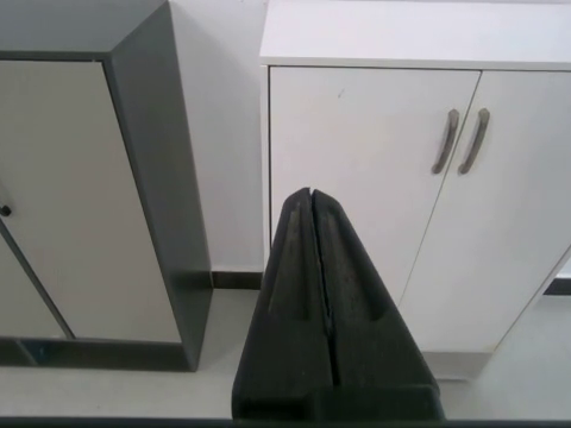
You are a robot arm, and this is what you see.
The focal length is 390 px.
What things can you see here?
There are two cabinets, a white wall with a dark baseboard, a pale floor, and the dark fingers of a gripper.
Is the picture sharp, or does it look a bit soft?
It looks a little soft and grainy, though the main shapes are still easy to make out.
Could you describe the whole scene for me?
A dark gripper with its two fingers close together points forward into a plain room. Beyond it, a white cabinet with two curved handles stands on the right, and a grey cabinet with pale doors stands on the left. A strip of white wall shows between them, above a pale floor.
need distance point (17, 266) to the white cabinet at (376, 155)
0.53 m.
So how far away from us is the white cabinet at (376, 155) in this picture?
0.42 m.
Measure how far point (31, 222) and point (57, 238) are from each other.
0.04 m.
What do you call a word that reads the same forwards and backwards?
A palindrome
